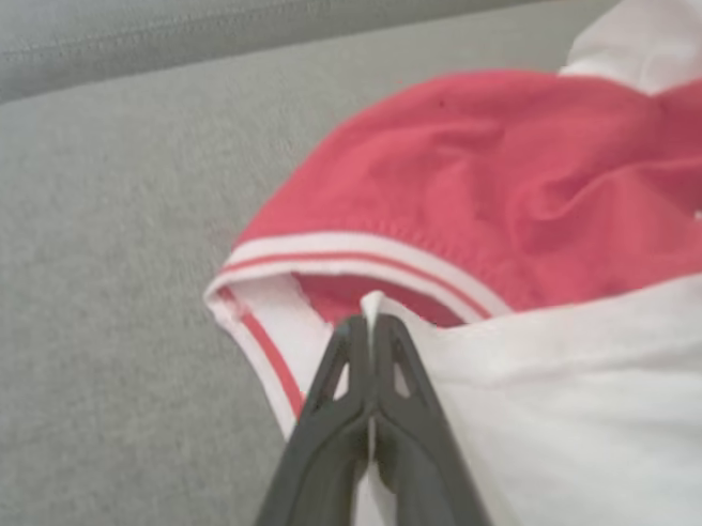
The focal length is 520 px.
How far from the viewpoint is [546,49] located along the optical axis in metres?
0.27

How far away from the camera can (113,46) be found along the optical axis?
1.310 feet

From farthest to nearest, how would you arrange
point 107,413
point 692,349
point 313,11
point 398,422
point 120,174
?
point 313,11, point 120,174, point 107,413, point 692,349, point 398,422

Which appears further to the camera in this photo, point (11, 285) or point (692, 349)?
point (11, 285)

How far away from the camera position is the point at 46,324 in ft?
0.49

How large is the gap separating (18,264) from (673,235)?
191 millimetres

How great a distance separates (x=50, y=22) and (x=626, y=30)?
1.304 ft

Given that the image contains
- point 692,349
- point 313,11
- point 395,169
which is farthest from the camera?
point 313,11

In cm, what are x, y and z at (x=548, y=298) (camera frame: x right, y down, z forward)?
(5.1, 0.9, 13.2)

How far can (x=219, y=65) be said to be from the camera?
0.27m

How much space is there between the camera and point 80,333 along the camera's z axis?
146mm

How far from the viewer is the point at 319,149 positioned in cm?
16.0

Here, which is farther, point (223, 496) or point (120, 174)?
point (120, 174)

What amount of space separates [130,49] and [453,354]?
38.6 centimetres

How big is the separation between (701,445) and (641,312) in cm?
2.9

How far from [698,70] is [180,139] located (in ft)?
0.60

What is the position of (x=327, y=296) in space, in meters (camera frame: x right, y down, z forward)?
(-0.006, 0.009, 0.141)

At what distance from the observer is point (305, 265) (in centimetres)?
13.6

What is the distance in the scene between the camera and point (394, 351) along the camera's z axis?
96 mm

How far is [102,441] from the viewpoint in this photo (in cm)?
12.4

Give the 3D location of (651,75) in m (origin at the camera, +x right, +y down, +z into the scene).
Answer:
(0.091, -0.057, 0.157)

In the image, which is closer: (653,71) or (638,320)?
(638,320)
